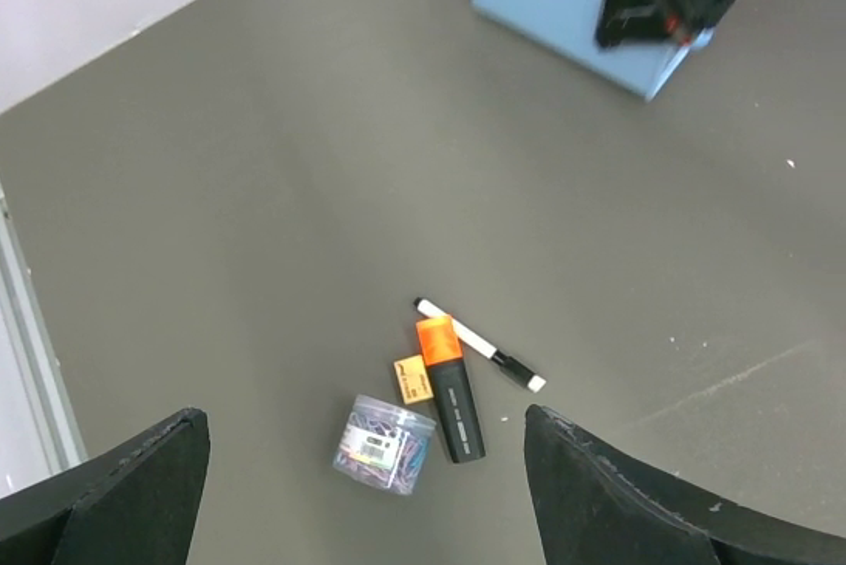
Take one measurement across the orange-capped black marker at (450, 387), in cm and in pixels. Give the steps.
True span ~ 10.4 cm
Endpoints: (433, 317), (468, 460)
Span in the image = sqrt((468 - 433)**2 + (460 - 317)**2) = 147 px
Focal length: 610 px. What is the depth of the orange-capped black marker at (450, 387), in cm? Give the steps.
Distance from the camera = focal length * true span / span in the image = 610 * 10.4 / 147 = 43.2 cm
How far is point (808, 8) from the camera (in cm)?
45.0
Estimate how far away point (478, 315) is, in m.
0.46
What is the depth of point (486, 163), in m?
0.48
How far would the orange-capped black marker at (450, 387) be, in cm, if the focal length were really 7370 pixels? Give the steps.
Distance from the camera = focal length * true span / span in the image = 7370 * 10.4 / 147 = 521.4 cm
